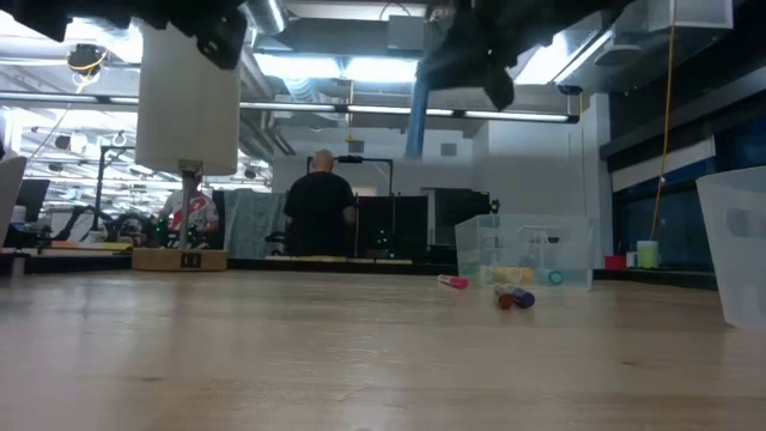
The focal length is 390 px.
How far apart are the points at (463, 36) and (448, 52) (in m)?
0.022
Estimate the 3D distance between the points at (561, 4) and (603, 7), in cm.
5.6
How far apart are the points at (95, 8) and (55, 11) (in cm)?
5.0
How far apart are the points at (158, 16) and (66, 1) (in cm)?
7.3
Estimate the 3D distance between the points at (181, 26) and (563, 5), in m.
0.355
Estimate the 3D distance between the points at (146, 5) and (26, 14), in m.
0.109
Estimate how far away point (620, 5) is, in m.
0.382
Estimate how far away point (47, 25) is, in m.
0.333
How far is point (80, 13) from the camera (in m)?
0.324
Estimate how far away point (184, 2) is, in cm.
31.2
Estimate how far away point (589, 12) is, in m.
0.402
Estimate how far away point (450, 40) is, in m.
0.415
